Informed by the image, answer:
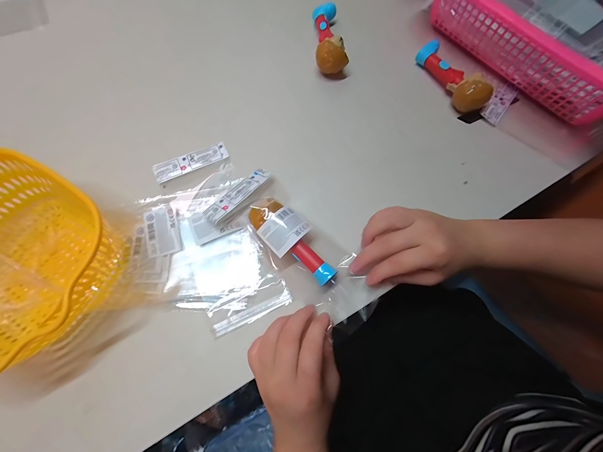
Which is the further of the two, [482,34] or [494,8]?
[482,34]

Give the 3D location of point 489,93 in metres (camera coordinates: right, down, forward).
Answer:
(0.254, -0.180, 0.353)

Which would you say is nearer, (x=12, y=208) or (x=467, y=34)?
(x=12, y=208)

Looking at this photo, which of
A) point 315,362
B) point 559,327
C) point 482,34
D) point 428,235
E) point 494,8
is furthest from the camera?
point 559,327

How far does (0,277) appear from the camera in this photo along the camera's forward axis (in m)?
0.303

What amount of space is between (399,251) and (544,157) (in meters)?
0.290

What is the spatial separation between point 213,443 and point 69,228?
495mm

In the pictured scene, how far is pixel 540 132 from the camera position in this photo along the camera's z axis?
383mm

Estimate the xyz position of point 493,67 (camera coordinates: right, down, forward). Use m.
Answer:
(0.292, -0.241, 0.397)

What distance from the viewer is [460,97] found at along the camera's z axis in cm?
36.8

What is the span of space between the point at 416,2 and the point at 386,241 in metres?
0.471

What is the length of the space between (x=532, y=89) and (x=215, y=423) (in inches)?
30.53

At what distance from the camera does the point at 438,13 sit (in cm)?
39.8

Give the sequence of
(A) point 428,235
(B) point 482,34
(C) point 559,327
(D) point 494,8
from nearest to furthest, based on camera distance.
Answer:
1. (A) point 428,235
2. (D) point 494,8
3. (B) point 482,34
4. (C) point 559,327

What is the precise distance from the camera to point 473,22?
36.1cm

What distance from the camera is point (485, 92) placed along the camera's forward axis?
1.151 ft

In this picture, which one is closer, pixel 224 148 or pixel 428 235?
pixel 428 235

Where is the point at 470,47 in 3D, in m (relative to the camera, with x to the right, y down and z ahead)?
(0.256, -0.270, 0.395)

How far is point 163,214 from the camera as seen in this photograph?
1.076ft

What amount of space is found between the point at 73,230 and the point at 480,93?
21.95 inches

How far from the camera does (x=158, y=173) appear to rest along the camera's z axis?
13.79 inches

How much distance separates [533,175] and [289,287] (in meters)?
0.385

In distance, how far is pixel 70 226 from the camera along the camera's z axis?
32.7 centimetres
